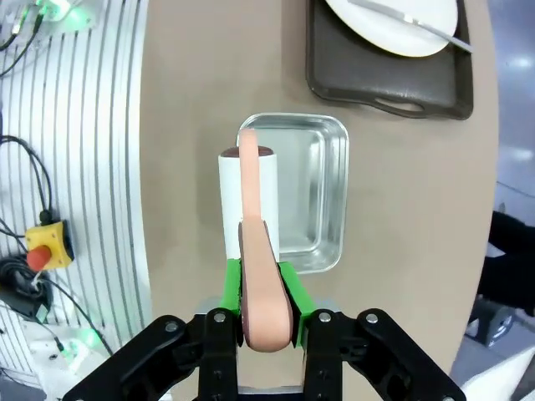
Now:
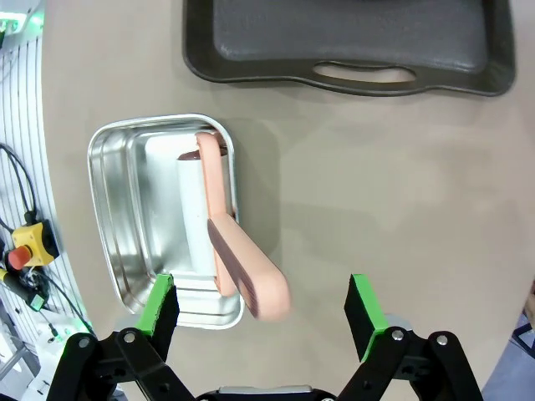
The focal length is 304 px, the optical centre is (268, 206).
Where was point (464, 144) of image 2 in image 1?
[443, 148]
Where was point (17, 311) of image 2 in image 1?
[1, 331]
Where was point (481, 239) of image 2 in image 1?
[455, 208]
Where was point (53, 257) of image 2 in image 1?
[71, 260]
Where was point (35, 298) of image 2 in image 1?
[40, 309]
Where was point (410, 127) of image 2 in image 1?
[416, 137]
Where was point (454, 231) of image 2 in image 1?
[440, 202]
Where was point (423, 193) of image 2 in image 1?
[423, 177]
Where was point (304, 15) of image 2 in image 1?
[365, 65]
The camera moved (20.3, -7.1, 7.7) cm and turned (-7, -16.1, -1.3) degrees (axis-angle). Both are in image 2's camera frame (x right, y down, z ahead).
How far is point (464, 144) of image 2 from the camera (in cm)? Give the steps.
Match in image 1: (443, 148)
Lens distortion: too large to triangulate
Depth by eye ≈ 23.8 cm
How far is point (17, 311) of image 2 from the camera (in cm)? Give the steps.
Match in image 1: (1, 331)
Lens distortion: too large to triangulate
Depth by eye ≈ 59.7 cm
